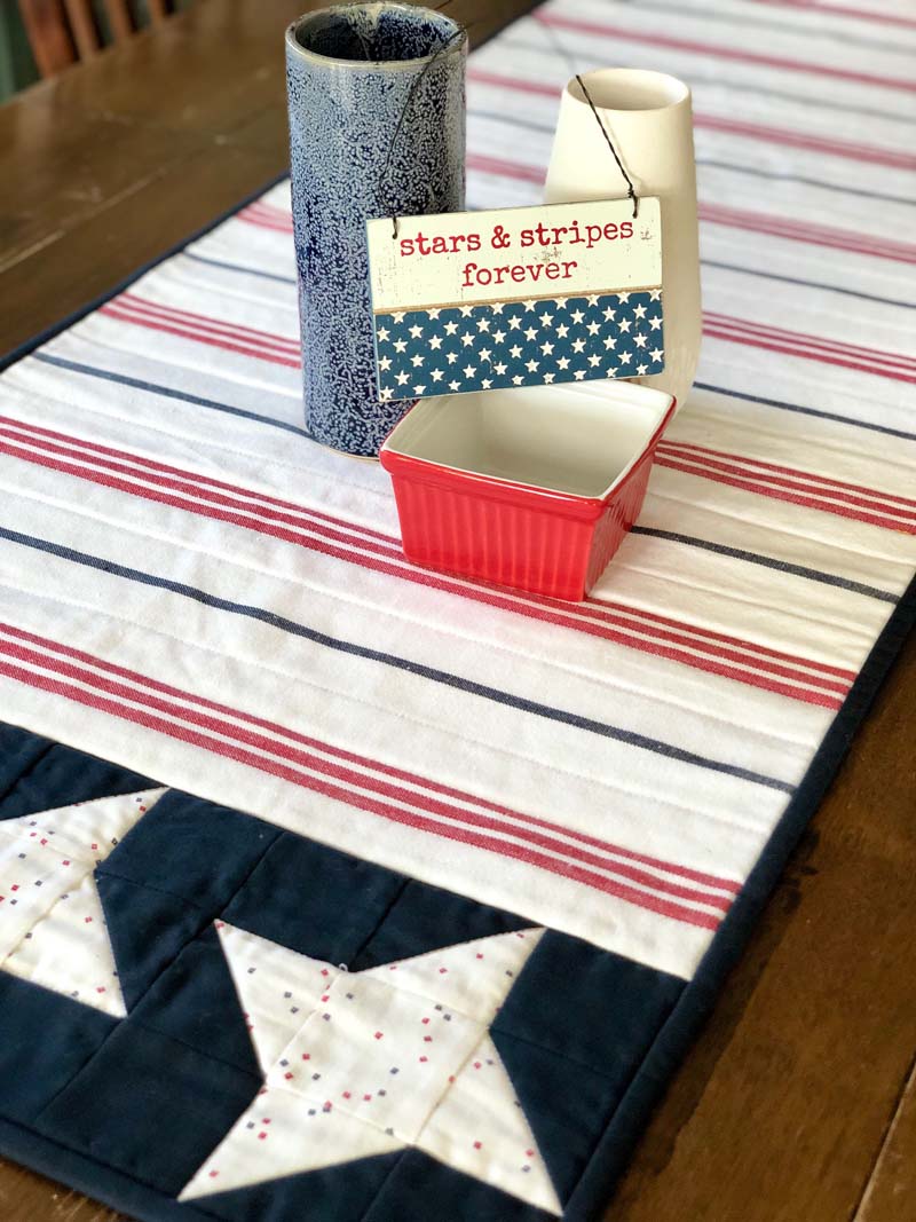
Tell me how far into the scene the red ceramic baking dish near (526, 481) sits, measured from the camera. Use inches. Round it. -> 40 in
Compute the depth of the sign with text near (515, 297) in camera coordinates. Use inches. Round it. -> 39 in
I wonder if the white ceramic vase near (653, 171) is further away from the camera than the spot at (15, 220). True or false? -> False
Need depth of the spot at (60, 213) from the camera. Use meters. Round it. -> 1.33 m
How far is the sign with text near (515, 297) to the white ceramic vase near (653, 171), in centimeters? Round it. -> 9 cm
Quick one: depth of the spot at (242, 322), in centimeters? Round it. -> 121 cm
